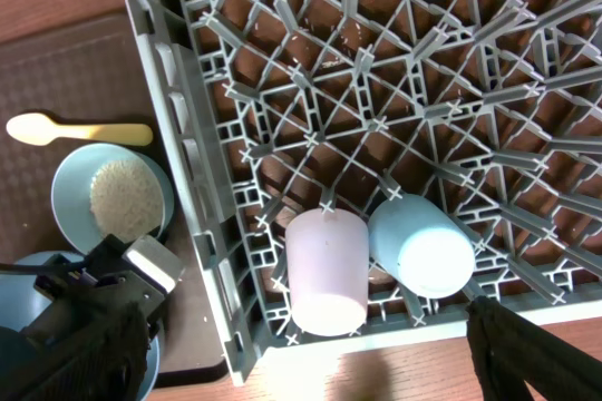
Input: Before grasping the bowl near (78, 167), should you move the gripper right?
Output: No.
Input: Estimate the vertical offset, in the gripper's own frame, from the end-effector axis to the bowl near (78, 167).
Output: Down by 50 mm.
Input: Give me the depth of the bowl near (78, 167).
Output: Approximately 359 mm.
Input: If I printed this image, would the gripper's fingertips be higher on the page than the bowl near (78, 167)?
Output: No.
